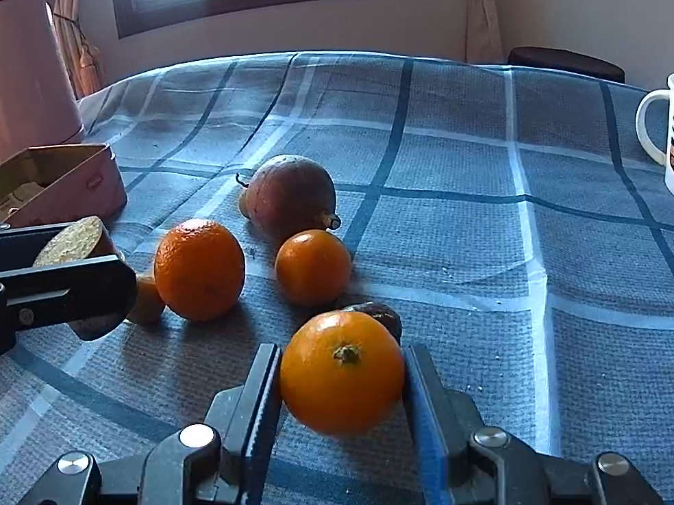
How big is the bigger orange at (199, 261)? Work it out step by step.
Real span: about 4.6 cm
Opposite edges: (199, 218), (199, 320)
Span in pixels = 320 - 218 = 102 px
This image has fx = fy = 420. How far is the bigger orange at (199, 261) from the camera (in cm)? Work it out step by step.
Distance from the camera = focal length * real span / span in pixels = 420 * 4.6 / 102 = 18.9 cm
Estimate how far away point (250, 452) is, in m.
0.07
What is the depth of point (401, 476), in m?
0.13
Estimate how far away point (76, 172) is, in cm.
25.3
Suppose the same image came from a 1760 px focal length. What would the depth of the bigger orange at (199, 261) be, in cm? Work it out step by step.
Distance from the camera = focal length * real span / span in pixels = 1760 * 4.6 / 102 = 79.4 cm
